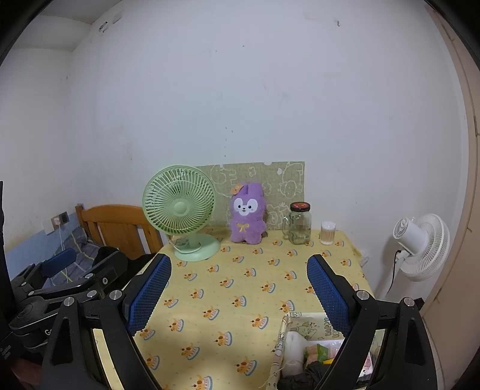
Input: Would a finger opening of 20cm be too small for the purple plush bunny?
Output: Nope
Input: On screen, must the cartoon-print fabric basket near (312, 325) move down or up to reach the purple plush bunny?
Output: up
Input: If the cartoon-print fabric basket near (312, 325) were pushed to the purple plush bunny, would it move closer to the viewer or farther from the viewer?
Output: farther
